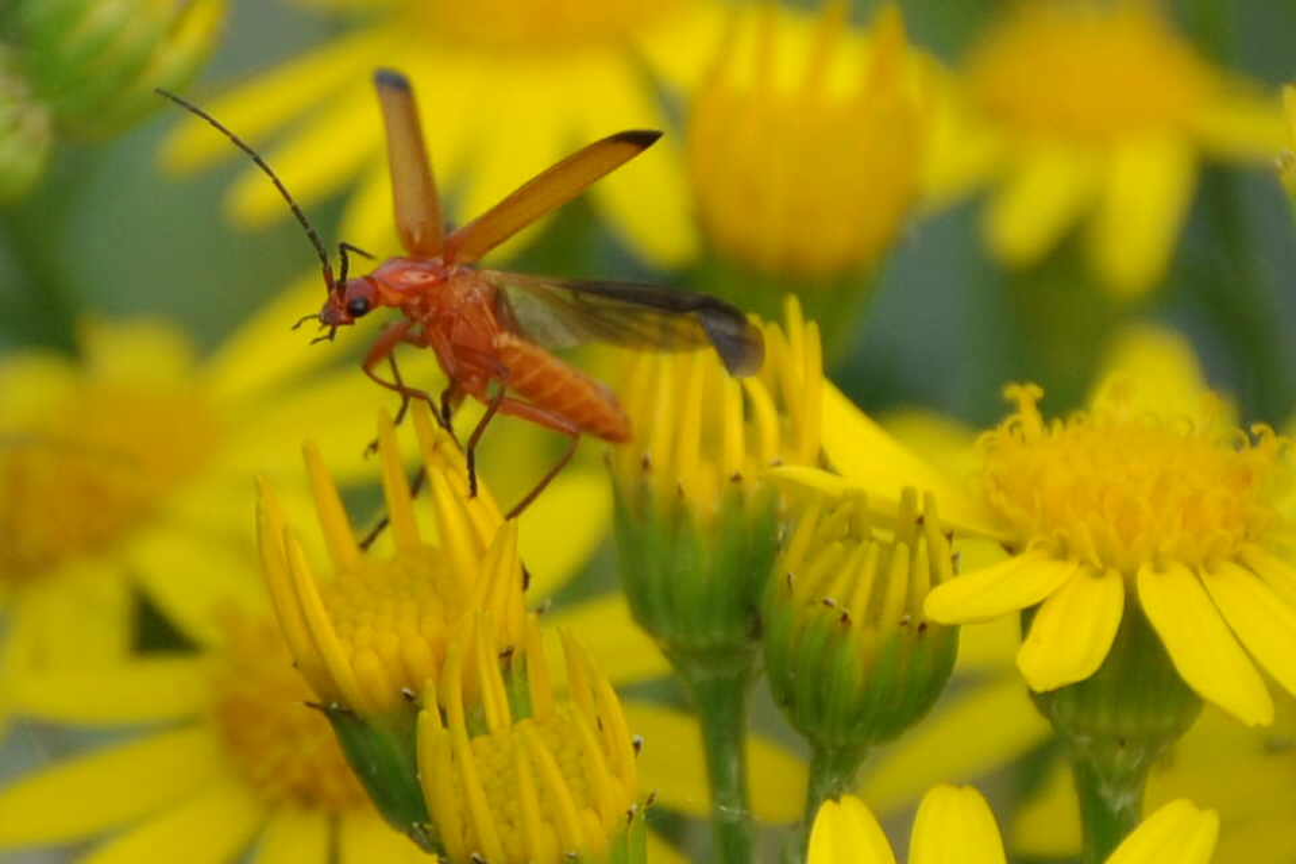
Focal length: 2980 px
Jaw opening for the soldier beetle seen at (508, 301)? Report lengths in cm. Just the number.
1.0
Let me know the depth of the soldier beetle seen at (508, 301). Report lengths in cm. Just the number.
8.9
Quick question, how long is the soldier beetle seen at (508, 301)? Report lengths in cm. Just the number.
1.9
How far is the green flower bud seen at (856, 629) from the soldier beetle seen at (508, 301)? Report lengths in cm. Just the number.
1.7
How far off is the green flower bud seen at (856, 629) from whoever took this picture? Report lengths in cm. Just the number.
7.9
